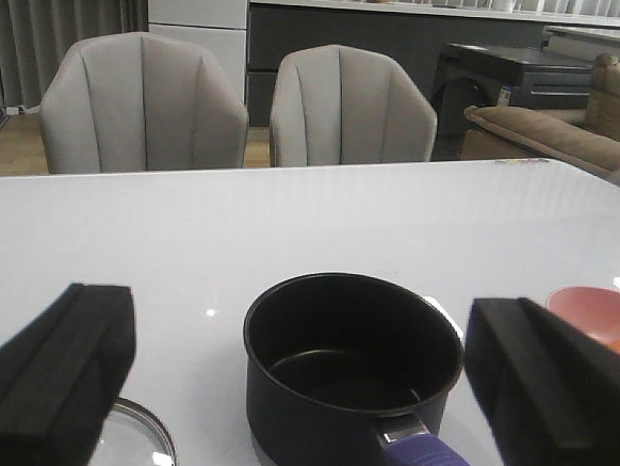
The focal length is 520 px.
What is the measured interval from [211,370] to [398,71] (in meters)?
1.165

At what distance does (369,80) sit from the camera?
1440 millimetres

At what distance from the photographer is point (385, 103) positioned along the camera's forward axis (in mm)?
1446

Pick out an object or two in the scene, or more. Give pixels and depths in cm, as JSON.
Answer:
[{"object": "pot", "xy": [353, 371], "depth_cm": 49.0}]

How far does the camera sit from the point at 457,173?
1020 mm

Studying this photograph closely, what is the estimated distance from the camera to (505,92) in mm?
2035

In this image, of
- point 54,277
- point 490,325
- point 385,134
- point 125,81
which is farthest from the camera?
point 385,134

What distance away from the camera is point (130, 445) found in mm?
408

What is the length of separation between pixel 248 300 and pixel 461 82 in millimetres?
1982

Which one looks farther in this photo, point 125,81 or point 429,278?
point 125,81

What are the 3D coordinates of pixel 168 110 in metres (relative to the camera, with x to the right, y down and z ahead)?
(-0.363, -0.315, 1.327)

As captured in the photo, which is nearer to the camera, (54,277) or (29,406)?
(29,406)

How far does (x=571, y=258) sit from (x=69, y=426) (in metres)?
0.775

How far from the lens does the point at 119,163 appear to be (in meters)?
1.322

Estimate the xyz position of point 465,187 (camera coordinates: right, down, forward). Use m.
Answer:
(0.284, -0.084, 0.958)

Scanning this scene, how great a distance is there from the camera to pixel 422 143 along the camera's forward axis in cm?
142.4

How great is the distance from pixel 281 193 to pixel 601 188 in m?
0.623

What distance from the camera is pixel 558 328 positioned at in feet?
0.297
